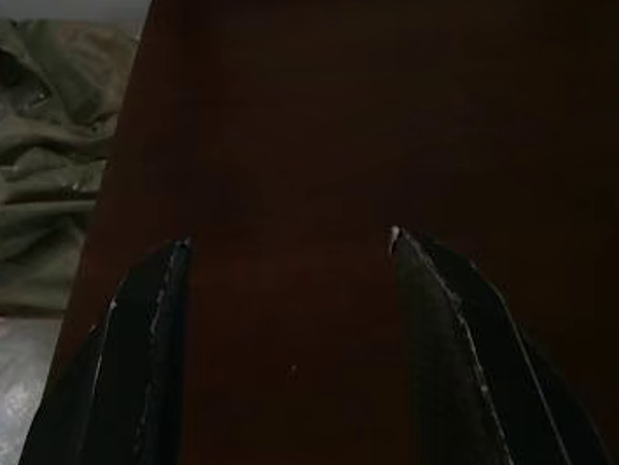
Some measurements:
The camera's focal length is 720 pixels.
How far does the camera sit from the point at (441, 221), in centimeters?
33.2 cm
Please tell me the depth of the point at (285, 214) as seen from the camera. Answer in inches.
13.8 in
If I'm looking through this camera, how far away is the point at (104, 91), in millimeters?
1015 mm
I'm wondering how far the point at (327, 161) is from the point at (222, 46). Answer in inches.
6.1 in
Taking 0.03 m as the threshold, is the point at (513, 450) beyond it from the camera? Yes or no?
Yes
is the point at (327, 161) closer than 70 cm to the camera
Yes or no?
Yes
